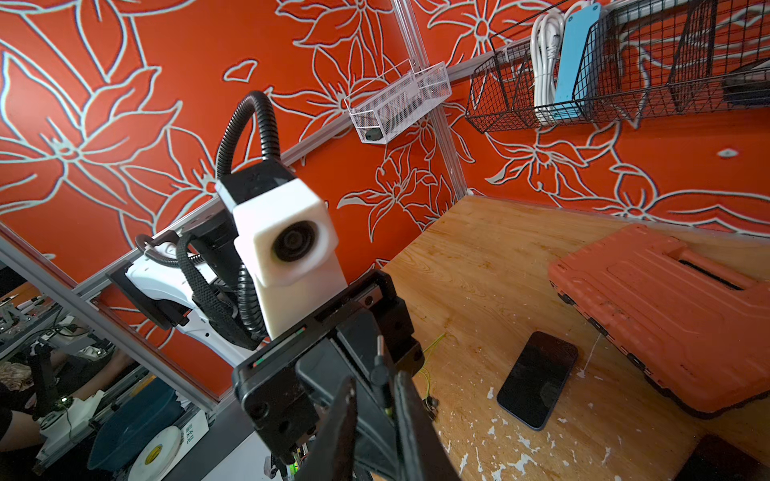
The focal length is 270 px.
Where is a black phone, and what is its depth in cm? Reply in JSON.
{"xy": [527, 395], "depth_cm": 42.6}
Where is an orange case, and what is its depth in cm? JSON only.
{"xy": [683, 313], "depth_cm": 36.8}
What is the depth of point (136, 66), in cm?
52.3
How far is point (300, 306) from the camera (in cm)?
16.9
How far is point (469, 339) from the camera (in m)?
0.546
